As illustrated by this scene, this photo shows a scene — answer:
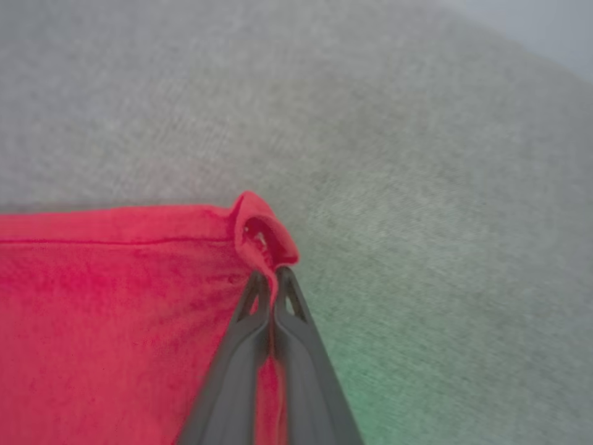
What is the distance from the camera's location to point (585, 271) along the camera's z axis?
138mm

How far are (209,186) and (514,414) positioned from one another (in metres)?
0.15

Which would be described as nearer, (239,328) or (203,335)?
(239,328)

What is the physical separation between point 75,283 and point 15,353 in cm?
3.1

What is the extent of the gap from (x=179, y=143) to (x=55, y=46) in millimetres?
82

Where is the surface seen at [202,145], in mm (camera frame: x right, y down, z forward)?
(-40, -33, 130)

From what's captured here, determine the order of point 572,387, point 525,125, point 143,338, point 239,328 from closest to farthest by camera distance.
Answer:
point 239,328 < point 143,338 < point 572,387 < point 525,125

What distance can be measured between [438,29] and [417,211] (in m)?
0.10

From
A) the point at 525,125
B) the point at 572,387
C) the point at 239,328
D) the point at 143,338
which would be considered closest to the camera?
the point at 239,328

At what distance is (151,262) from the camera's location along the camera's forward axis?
0.355ft

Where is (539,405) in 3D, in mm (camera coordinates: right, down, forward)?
(97, 72, 120)

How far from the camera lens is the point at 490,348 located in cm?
12.3

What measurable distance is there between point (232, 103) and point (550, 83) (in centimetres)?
16.4

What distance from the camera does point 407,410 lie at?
0.11 meters

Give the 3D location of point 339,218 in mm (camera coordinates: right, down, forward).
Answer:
(17, -2, 129)

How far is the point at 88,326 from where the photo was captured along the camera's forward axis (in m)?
0.10

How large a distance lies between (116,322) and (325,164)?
10.3 cm

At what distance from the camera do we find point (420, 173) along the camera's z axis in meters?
0.14

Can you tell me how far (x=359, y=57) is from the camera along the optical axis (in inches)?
6.13

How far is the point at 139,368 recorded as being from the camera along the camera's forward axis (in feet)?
0.32

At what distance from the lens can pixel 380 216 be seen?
0.432 feet

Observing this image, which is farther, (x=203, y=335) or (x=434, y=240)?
(x=434, y=240)

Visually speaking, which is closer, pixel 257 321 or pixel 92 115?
pixel 257 321
